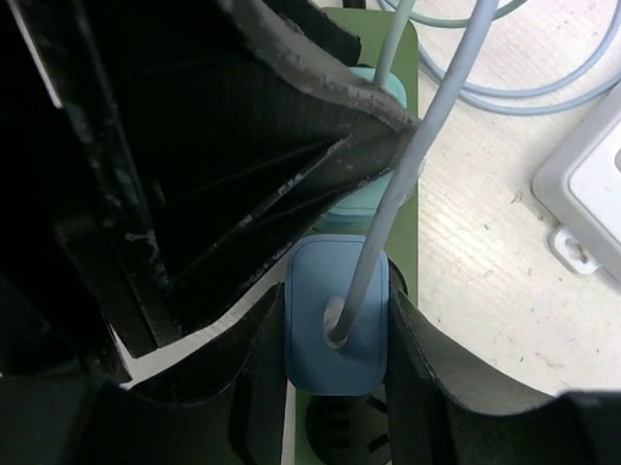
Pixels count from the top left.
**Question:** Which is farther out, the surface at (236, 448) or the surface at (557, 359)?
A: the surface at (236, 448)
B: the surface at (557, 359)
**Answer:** B

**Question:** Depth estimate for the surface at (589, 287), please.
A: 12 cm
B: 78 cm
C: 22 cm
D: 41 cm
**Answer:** C

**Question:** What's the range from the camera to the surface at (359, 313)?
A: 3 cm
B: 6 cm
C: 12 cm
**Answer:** C

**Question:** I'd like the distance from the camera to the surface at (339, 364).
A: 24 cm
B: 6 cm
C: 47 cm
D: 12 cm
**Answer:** D

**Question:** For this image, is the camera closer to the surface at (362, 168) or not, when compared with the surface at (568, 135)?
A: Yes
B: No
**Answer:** A

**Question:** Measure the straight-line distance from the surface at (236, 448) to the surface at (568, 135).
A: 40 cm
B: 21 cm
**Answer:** B

